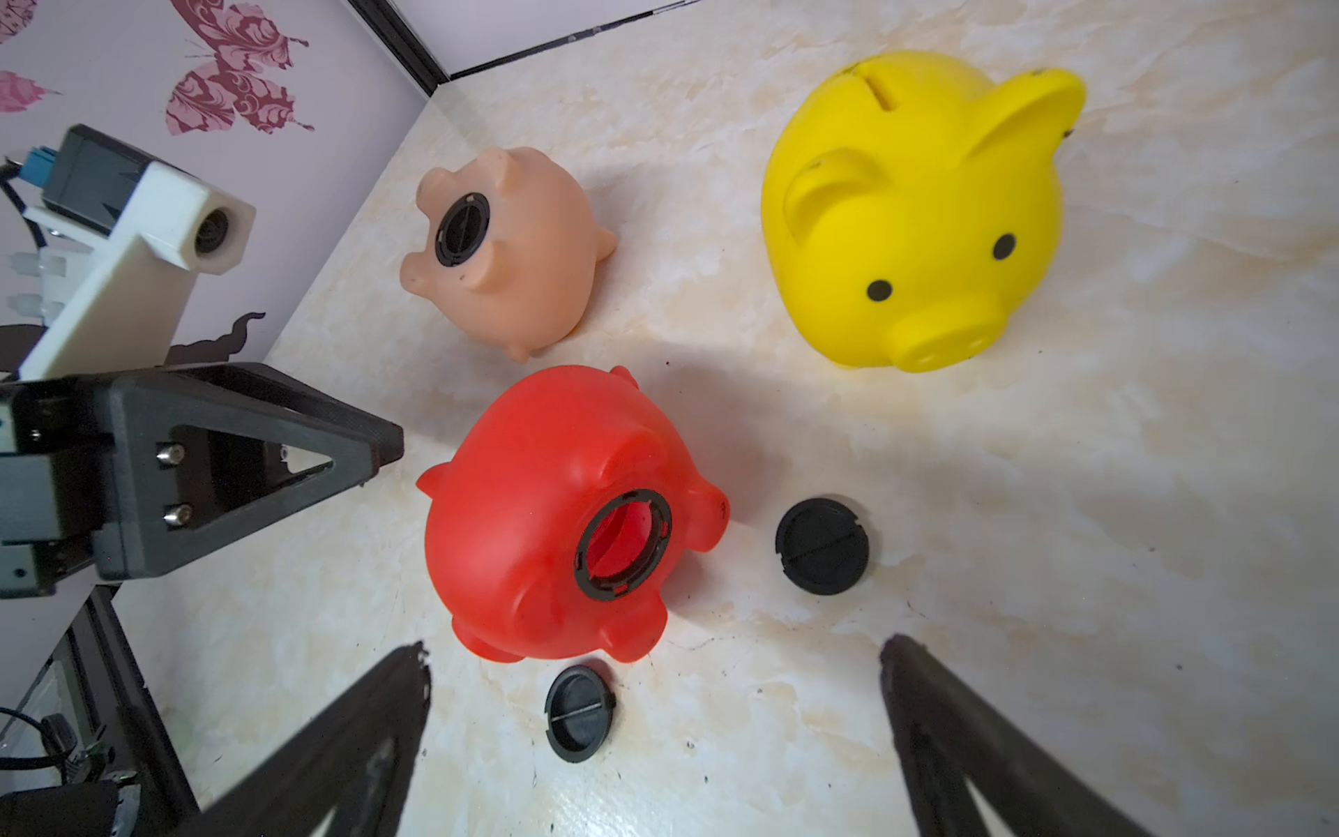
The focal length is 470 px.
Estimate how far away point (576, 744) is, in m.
0.217
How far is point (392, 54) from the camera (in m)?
0.668
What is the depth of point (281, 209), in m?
0.600
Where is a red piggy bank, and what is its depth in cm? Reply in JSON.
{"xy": [536, 501], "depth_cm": 15.5}
